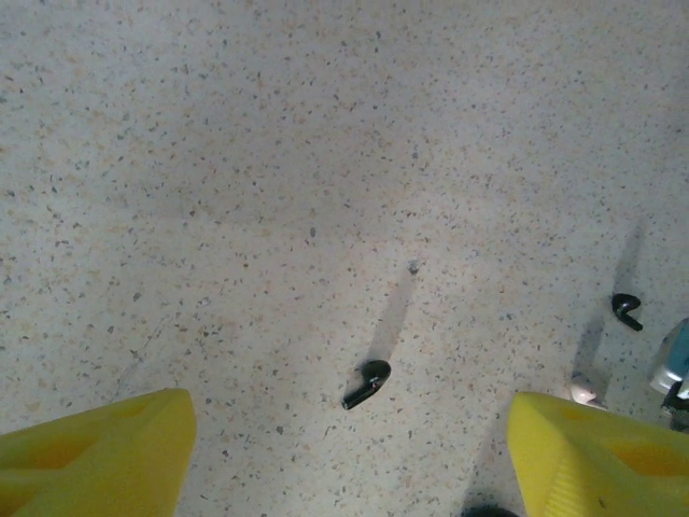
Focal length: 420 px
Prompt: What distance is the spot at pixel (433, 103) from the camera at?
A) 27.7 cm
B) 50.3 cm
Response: A

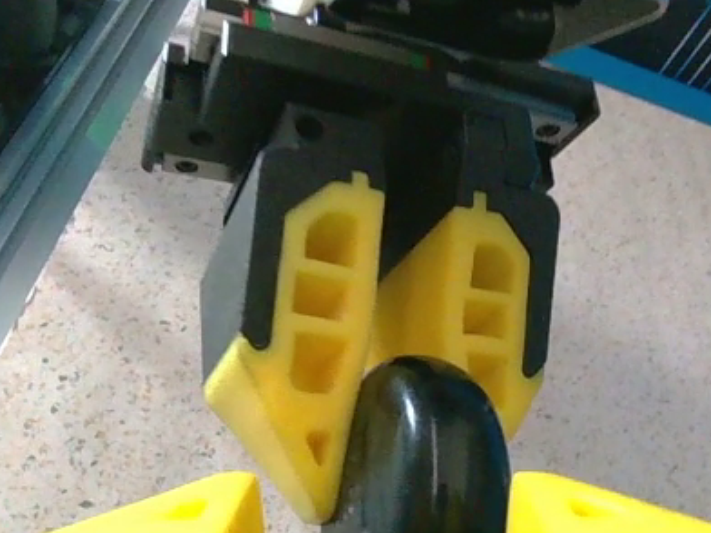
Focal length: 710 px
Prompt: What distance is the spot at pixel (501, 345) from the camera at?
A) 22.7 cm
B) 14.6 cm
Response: B

